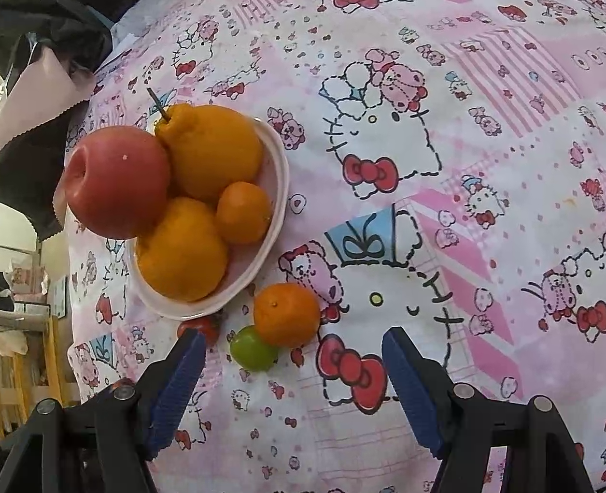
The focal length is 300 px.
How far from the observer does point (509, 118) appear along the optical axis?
158mm

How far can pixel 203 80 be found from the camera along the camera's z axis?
33.2cm

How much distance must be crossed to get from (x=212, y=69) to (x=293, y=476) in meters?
0.448

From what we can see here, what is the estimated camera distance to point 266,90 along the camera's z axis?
271mm

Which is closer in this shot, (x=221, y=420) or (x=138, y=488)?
(x=138, y=488)

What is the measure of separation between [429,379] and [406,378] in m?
0.011

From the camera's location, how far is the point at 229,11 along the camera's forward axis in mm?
356

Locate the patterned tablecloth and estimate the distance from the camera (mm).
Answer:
[499,176], 160 mm

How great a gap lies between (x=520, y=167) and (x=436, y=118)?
7.1 centimetres

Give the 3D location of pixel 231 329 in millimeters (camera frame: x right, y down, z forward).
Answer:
(-58, 67, 231)

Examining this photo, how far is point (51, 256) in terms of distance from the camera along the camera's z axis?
1624 mm

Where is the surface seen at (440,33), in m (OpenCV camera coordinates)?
(0.121, -0.187, 0.190)

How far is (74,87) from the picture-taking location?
0.421 m

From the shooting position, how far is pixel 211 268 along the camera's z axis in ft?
0.694

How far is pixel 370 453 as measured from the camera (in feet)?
0.489

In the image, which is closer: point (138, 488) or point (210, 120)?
point (138, 488)

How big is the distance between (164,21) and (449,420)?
0.818m

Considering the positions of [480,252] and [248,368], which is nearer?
[480,252]
